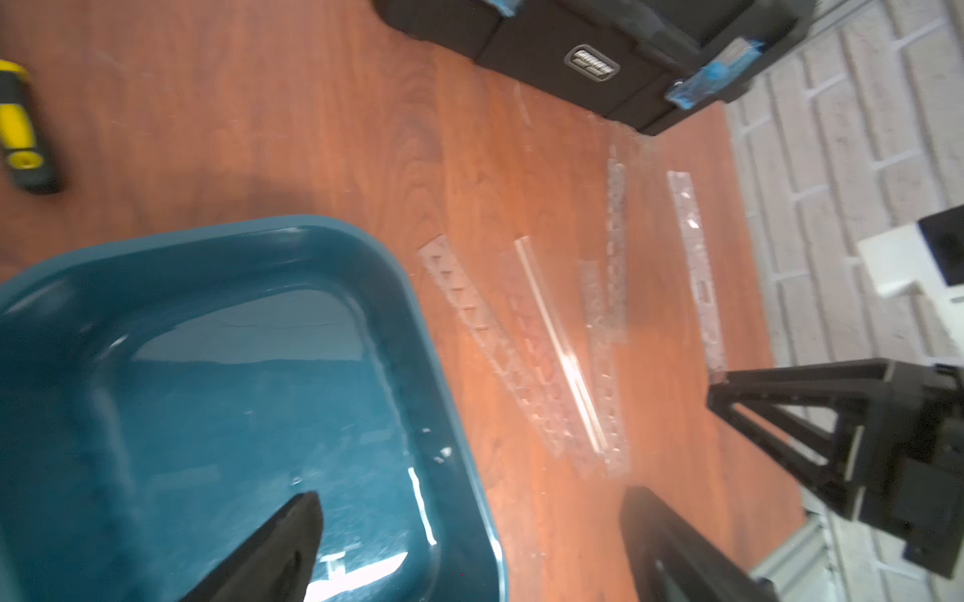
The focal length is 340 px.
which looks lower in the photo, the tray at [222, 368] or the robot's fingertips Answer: The robot's fingertips
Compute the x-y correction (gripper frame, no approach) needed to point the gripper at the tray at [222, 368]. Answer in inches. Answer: Left: 5.6 in, down: 1.0 in
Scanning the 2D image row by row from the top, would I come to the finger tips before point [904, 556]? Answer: Yes
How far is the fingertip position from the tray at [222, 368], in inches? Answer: About 6.7 in
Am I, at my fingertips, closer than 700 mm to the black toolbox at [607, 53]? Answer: Yes
